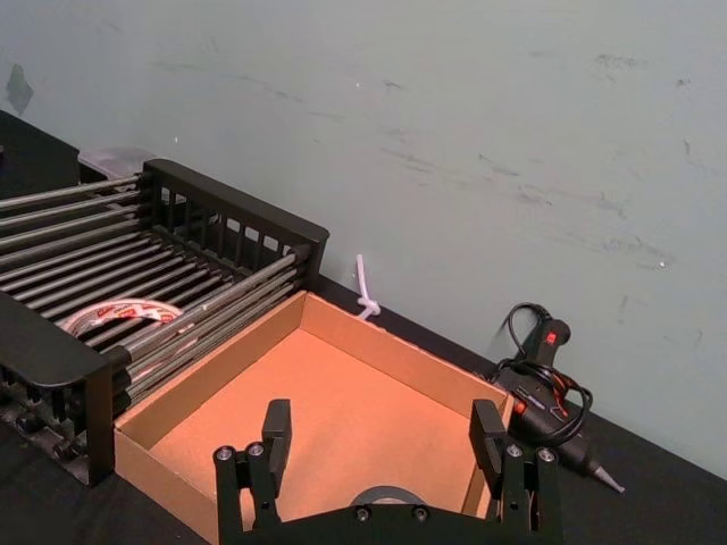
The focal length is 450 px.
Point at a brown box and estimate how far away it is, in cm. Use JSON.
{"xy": [379, 408], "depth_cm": 36.0}
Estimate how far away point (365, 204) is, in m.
0.47
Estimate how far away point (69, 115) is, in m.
0.66
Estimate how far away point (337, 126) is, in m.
0.46
